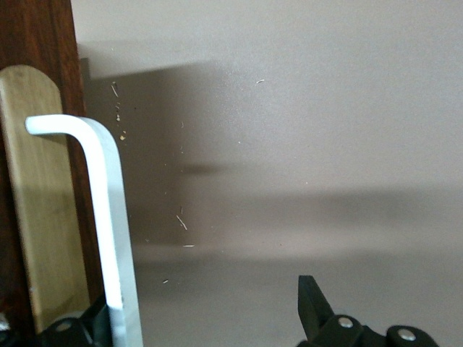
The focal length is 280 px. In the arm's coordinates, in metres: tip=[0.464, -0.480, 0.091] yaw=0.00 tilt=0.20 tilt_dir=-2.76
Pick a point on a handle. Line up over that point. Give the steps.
Handle: pixel (108, 217)
Spot straight below the gripper: (242, 225)
Gap right in the image ≈ -0.028 m
Gap up in the image ≈ 0.055 m
Image right, in the arm's axes = (cos(yaw), sin(yaw)) = (cos(0.00), sin(0.00)) = (1.000, 0.000)
Image up, in the arm's axes = (-sin(yaw), cos(yaw)) = (0.000, 1.000)
Move = gap right · image right + gap up · image up = -0.028 · (1.000, 0.000) + 0.055 · (0.000, 1.000) = (-0.028, 0.055) m
Target = tip + move = (0.464, -0.480) + (-0.028, 0.055) = (0.436, -0.425) m
Distance to move = √((-0.028)² + 0.055²) = 0.062 m
Lined up to begin with (within 0.02 m)? 0.062 ≥ 0.02, so no
